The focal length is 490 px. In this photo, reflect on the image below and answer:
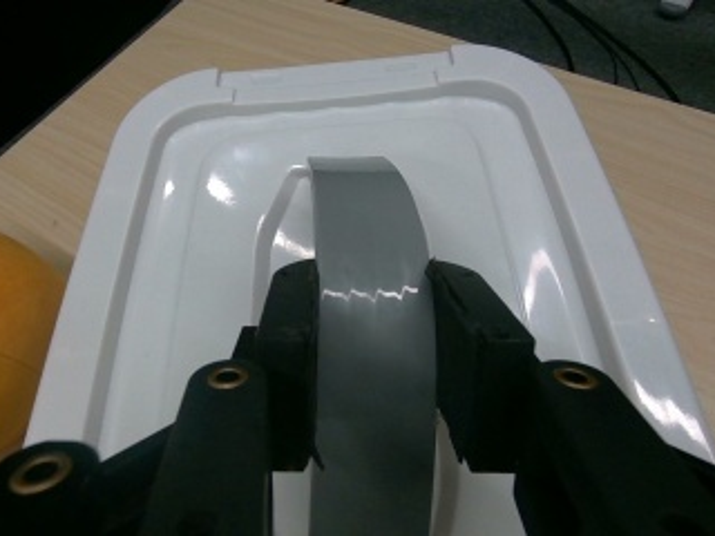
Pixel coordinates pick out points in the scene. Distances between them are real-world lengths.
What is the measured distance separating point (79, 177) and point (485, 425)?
363mm

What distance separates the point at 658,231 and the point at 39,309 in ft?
1.136

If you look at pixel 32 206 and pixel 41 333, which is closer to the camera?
pixel 41 333

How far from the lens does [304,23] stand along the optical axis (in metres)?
0.423

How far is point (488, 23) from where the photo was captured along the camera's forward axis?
4.668ft

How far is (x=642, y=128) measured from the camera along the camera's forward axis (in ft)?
1.139

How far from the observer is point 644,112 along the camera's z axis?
13.95 inches

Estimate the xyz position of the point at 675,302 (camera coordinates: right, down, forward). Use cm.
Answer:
(17.8, 1.9, 28.1)

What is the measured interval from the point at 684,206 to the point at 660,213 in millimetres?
17

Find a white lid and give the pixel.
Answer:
(193, 257)

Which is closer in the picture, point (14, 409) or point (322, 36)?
point (14, 409)

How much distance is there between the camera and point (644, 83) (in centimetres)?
128.0

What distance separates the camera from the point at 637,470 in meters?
0.053

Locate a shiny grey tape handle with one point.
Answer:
(365, 278)

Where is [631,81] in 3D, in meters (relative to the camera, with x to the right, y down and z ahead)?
(0.703, -0.482, 1.285)

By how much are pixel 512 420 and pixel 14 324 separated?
224 mm

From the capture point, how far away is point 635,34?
137.3 centimetres

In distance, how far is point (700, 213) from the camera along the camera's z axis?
12.21 inches

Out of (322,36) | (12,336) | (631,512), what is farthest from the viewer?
(322,36)
